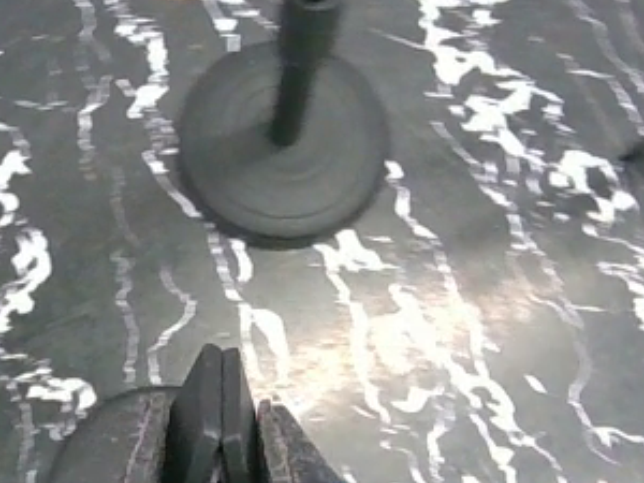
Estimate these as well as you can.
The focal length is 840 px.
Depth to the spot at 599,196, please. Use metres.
approx. 0.457 metres
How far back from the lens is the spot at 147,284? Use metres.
approx. 0.417 metres
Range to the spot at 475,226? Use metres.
approx. 0.445 metres
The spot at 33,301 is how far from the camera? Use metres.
approx. 0.408 metres
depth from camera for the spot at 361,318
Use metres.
approx. 0.425 metres
